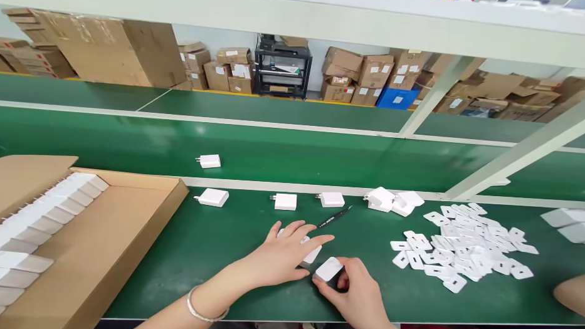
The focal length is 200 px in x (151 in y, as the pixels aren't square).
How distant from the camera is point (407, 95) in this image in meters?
2.978

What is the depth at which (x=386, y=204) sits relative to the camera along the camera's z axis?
49.0 cm

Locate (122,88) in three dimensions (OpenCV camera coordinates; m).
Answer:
(-0.847, -0.485, 1.099)

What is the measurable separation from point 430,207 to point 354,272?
376mm

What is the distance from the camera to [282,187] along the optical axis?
0.497 metres

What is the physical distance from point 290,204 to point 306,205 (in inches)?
1.78

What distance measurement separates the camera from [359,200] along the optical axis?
1.690ft

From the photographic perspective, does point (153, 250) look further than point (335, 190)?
No

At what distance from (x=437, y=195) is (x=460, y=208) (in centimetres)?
7.4

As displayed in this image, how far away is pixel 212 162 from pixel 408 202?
55.5 centimetres

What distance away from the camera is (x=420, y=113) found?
0.815 metres

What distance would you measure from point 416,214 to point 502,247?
0.685ft

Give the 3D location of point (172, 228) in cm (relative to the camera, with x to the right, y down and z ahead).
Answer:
(-26.2, 18.6, 41.4)

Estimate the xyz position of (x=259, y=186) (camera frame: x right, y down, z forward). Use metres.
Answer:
(-0.083, 0.076, 0.493)

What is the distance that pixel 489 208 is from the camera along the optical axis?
559 mm

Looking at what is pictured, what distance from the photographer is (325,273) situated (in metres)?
0.305

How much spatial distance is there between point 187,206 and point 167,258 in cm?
15.3

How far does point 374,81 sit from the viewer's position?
9.142 feet

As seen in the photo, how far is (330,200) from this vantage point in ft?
1.612
